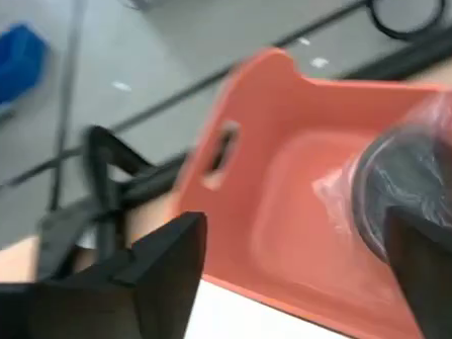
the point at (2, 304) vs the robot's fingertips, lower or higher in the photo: lower
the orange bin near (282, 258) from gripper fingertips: 11.9 cm
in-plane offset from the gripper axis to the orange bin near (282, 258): 0.2 cm to the right, 8.1 cm down
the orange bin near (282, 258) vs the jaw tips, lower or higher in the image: lower
